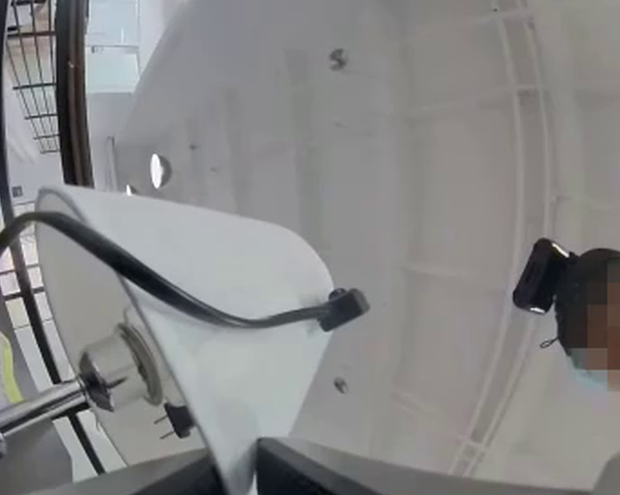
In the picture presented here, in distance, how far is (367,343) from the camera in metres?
2.725

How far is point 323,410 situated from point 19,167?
6.291m

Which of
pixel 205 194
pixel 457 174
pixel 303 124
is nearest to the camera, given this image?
pixel 457 174

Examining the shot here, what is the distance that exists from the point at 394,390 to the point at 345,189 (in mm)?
2007

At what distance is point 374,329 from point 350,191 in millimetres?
1316

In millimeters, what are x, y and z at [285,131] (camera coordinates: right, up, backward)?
(-212, 1215, -2886)

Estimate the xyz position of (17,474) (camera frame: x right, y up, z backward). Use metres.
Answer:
(-0.421, -0.329, -0.159)

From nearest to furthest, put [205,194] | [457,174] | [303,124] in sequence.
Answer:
[457,174] → [303,124] → [205,194]

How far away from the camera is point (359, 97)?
2.418 metres

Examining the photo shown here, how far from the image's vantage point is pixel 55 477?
0.876ft

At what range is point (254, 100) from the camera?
9.854 ft

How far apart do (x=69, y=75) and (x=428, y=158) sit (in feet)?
7.502

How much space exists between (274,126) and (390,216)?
5.026ft

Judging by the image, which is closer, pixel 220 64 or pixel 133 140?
pixel 220 64

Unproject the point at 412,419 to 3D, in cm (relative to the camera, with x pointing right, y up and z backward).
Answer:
(112.8, -163.9, -246.1)

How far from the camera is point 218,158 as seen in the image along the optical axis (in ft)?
11.470

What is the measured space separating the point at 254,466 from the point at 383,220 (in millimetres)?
2545

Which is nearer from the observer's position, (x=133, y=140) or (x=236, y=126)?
(x=236, y=126)

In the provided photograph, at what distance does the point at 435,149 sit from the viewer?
217.6cm

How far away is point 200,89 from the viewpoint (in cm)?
343.9

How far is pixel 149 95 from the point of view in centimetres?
405.2

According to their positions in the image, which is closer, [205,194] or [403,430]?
[403,430]

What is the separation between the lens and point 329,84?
8.324 ft
